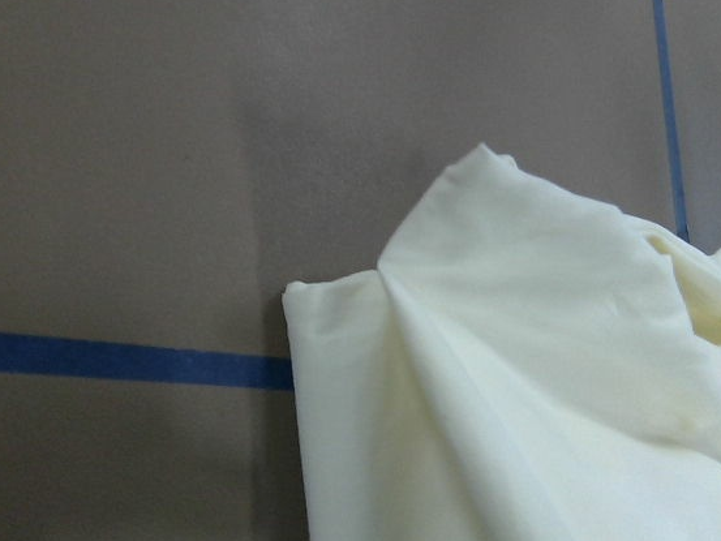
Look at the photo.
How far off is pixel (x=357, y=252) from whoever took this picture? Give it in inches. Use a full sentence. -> In camera coordinates, pixel (x=357, y=252) has a depth of 8.5 in.
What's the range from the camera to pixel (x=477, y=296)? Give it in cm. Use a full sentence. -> From where the picture was taken, pixel (x=477, y=296) is about 21.6 cm away.
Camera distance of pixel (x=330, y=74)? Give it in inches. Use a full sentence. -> The distance between the lens and pixel (x=330, y=74) is 8.9 in.
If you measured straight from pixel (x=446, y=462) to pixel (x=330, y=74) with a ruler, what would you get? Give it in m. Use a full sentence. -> From pixel (x=446, y=462) to pixel (x=330, y=74) it is 0.143 m.
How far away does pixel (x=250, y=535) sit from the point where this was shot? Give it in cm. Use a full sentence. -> Seen from the camera, pixel (x=250, y=535) lies at a depth of 17.6 cm.
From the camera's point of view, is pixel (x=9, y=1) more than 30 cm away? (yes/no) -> No.
